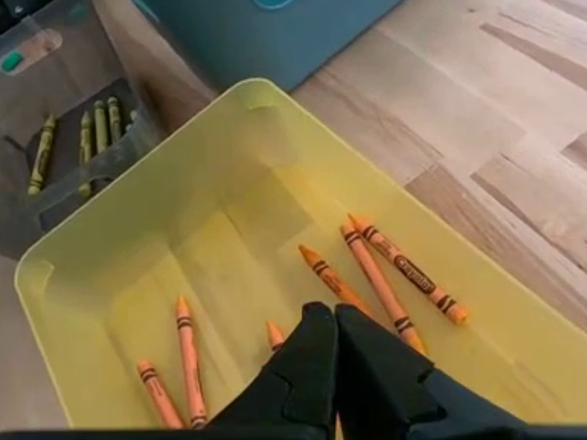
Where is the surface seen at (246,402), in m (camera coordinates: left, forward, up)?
(0.006, 0.063, -0.024)

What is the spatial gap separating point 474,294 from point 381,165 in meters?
0.107

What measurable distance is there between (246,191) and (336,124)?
0.259 ft

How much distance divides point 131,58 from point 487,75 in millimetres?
319

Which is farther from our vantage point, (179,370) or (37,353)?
(37,353)

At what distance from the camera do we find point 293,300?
28.8 centimetres

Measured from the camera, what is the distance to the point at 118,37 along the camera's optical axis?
499 millimetres

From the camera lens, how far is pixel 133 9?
0.516 meters

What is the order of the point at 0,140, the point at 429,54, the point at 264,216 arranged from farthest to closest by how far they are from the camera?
the point at 0,140, the point at 429,54, the point at 264,216

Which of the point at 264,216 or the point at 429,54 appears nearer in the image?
the point at 264,216

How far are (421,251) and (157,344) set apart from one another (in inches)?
6.54

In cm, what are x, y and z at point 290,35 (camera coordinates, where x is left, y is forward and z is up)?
(0.2, 32.1, 11.7)

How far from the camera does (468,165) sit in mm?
300

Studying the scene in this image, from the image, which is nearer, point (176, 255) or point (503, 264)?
point (503, 264)

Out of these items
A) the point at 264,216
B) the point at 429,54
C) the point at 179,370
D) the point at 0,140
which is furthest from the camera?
the point at 0,140

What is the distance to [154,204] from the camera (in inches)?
12.28

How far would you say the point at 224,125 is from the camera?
12.17 inches

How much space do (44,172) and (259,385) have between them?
16.13 inches

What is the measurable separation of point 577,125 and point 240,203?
21.1 centimetres

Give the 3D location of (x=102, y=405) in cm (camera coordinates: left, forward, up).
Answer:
(9.9, 25.2, -9.6)

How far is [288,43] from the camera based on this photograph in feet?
1.074

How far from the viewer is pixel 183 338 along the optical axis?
287mm

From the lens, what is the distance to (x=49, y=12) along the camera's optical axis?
0.412 meters
